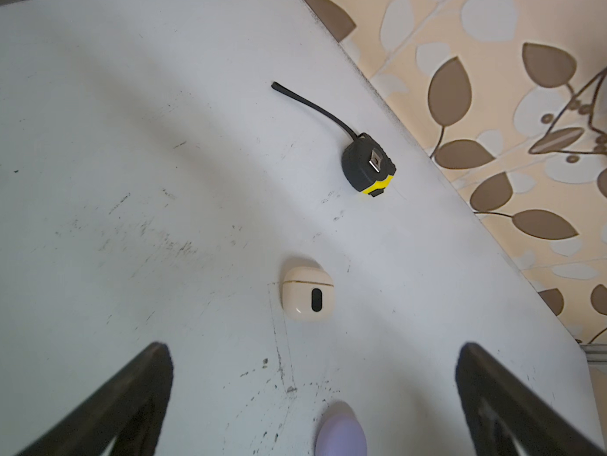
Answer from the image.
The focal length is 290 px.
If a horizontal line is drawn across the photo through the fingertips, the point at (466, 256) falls above it.
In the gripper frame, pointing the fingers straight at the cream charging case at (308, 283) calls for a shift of 6 mm left and 105 mm down.
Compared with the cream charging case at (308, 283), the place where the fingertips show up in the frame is lower.
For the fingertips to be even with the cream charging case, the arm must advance 144 mm.
